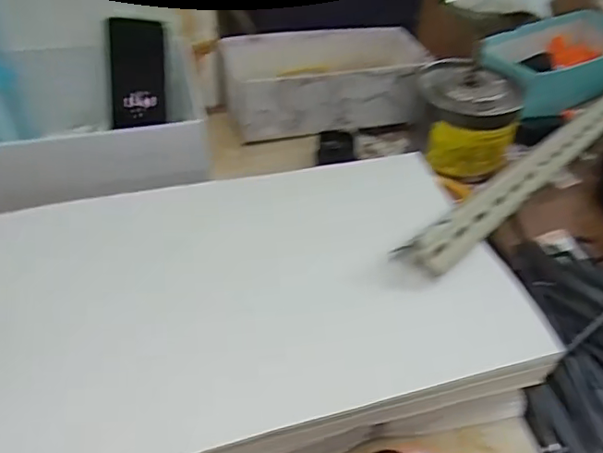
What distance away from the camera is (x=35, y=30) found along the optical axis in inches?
25.42

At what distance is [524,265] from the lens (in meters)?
0.603

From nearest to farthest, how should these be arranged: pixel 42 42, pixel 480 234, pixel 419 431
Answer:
pixel 419 431 → pixel 480 234 → pixel 42 42

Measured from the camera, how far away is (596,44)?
89.4cm

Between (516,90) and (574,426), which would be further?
(516,90)

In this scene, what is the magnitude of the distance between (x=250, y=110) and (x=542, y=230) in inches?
15.93

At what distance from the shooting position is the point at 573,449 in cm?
45.3

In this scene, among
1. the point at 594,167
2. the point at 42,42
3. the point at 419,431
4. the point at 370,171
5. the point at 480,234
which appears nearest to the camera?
the point at 419,431

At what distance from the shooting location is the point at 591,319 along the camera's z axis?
0.531m

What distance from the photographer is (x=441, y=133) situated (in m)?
0.682

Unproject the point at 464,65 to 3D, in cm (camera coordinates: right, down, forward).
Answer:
(20.8, -20.5, 69.1)

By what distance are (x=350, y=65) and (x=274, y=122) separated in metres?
0.161

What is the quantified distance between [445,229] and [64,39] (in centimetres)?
50.7

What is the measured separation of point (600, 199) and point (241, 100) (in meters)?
0.484

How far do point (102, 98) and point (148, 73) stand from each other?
0.303ft

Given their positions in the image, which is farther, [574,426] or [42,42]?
[42,42]

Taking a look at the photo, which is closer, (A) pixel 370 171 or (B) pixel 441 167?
(A) pixel 370 171

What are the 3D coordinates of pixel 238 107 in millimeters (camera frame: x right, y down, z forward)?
(-80, -152, 712)

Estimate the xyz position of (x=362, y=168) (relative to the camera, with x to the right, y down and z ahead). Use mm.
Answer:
(64, -60, 570)

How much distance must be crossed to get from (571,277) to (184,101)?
19.82 inches

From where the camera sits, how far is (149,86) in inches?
26.93

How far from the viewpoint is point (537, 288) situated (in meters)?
0.574

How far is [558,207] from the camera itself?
717mm
